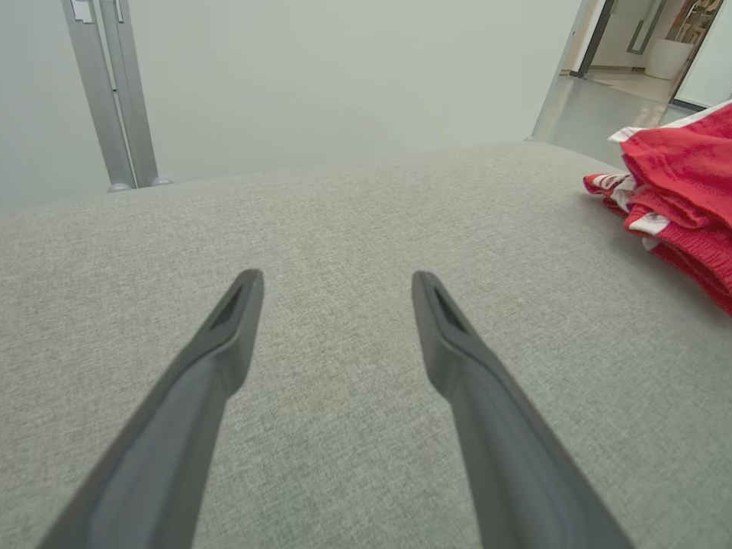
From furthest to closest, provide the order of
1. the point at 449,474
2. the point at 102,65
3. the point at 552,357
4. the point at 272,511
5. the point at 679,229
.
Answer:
1. the point at 102,65
2. the point at 679,229
3. the point at 552,357
4. the point at 449,474
5. the point at 272,511

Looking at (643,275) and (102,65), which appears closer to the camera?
(643,275)

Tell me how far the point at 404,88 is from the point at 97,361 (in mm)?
745

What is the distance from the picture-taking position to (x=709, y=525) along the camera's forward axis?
16.3 cm

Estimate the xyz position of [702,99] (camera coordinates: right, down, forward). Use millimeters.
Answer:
(2945, -1532, 3354)

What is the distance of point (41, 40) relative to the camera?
408mm

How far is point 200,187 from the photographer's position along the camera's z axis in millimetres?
332

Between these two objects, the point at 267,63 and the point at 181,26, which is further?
the point at 267,63

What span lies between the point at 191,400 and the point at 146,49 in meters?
0.598

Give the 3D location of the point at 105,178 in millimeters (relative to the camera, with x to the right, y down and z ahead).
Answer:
(-411, -152, 542)

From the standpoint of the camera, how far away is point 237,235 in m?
0.258

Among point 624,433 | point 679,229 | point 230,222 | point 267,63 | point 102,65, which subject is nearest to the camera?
point 624,433

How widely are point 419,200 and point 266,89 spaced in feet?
1.356

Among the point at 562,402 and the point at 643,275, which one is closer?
the point at 562,402

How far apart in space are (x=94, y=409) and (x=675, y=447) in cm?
26.5

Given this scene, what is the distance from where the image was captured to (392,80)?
28.27 inches

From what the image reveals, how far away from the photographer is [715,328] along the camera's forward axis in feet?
0.878

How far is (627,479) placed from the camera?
17.0cm

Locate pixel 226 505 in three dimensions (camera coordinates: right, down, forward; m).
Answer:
(-0.049, 0.083, 0.130)

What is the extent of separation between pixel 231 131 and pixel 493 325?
55.9 centimetres

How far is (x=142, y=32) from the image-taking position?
462 millimetres

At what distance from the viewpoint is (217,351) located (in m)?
0.076

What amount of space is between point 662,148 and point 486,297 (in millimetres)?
224
